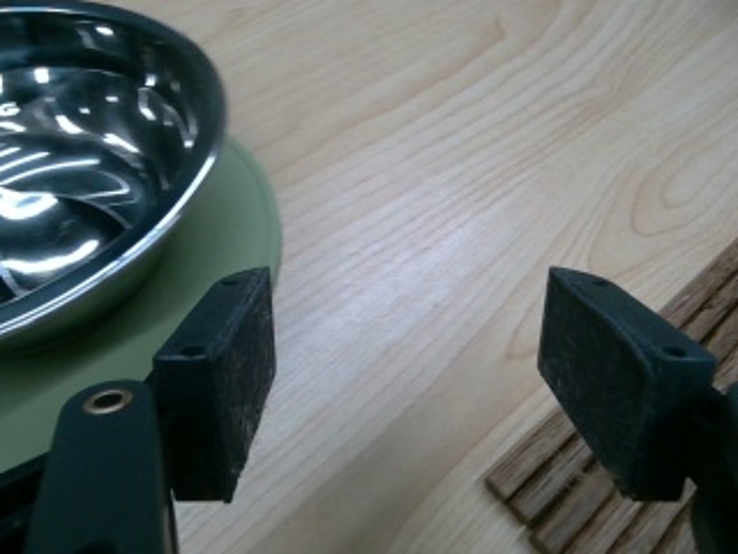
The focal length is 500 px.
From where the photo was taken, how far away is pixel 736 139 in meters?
0.219

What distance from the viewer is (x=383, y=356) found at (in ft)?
0.507

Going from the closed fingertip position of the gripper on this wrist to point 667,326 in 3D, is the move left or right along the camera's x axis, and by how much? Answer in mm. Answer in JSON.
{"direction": "right", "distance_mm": 38}

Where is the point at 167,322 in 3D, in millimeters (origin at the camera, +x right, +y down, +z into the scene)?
(-62, 14, 152)

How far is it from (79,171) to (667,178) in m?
0.223

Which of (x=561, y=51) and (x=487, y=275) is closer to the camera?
(x=487, y=275)

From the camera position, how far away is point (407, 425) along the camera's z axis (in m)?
0.143

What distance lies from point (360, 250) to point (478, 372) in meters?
0.058

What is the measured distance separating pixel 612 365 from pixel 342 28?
0.768ft

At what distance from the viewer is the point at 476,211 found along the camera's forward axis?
0.621 ft

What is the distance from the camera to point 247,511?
128mm

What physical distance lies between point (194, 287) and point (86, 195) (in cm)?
5.1

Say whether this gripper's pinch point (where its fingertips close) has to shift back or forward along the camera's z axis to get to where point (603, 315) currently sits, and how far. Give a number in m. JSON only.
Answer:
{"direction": "back", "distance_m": 0.033}

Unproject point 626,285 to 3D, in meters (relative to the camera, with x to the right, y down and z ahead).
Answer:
(0.088, 0.003, 0.173)

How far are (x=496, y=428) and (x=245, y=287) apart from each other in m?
0.089

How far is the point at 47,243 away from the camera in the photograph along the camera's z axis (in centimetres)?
15.4

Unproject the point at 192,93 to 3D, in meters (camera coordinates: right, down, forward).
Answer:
(-0.052, -0.054, 0.147)

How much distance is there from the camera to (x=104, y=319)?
0.151 metres

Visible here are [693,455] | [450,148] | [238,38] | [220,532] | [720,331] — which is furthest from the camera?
[238,38]

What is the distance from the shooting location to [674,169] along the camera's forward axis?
0.678 ft

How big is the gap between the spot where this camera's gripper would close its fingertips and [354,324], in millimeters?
49

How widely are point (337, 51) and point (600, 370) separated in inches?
8.37

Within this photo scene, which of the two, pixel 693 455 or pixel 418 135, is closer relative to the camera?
pixel 693 455

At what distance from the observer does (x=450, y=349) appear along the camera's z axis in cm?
15.7

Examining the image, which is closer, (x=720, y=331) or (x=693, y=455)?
(x=693, y=455)

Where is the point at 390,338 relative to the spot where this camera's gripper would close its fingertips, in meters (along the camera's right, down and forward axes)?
(-0.001, 0.012, 0.044)

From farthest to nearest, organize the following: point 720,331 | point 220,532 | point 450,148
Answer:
point 450,148 → point 720,331 → point 220,532
